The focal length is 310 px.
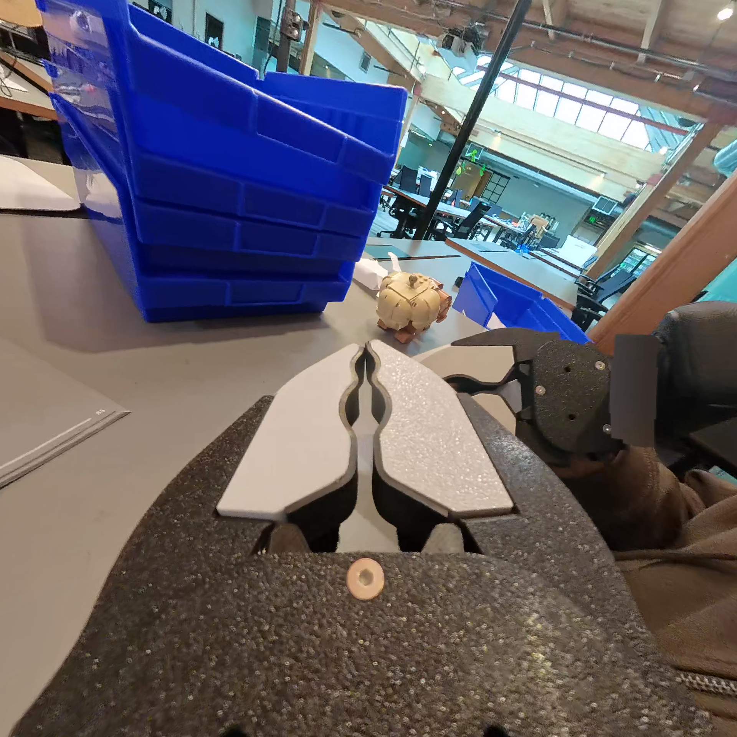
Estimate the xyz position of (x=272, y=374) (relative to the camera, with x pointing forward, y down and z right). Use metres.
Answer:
(0.265, 0.005, -0.082)

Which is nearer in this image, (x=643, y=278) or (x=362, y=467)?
(x=362, y=467)

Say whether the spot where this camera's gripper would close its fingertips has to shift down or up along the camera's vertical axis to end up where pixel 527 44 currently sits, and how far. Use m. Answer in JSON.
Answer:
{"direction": "up", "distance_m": 4.859}

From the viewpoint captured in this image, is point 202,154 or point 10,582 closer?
point 10,582

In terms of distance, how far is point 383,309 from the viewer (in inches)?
14.37

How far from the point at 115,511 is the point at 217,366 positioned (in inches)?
4.80

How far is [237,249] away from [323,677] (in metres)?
0.261

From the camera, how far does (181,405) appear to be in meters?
0.208

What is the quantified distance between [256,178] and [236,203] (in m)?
0.025

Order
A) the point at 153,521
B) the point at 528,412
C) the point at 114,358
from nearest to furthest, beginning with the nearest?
the point at 153,521
the point at 528,412
the point at 114,358

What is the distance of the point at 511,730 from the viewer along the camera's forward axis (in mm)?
37

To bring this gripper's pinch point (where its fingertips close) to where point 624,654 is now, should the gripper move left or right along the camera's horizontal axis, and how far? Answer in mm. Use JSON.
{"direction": "right", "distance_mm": 38}

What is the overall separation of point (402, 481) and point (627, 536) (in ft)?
0.923

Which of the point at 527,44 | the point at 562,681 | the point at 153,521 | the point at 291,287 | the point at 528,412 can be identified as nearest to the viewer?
the point at 562,681

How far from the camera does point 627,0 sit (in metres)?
3.624

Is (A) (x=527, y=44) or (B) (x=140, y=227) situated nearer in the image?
(B) (x=140, y=227)

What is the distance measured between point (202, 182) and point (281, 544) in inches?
9.11

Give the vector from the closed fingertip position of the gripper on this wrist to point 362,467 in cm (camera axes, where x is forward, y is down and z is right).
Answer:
(7.9, 8.1, -0.4)

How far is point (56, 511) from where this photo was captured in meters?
0.141

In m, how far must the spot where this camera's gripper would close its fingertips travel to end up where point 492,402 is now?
0.101

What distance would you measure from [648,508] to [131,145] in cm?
41.3

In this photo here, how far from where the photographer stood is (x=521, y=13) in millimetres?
1103

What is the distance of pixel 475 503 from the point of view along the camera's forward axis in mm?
65

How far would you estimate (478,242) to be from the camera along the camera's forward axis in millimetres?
2166

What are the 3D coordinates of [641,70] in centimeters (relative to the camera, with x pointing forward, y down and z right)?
(414.7, -399.2, 366.8)

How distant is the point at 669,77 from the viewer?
13.237ft

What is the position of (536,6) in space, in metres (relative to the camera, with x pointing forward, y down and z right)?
(4.419, -5.175, 2.405)
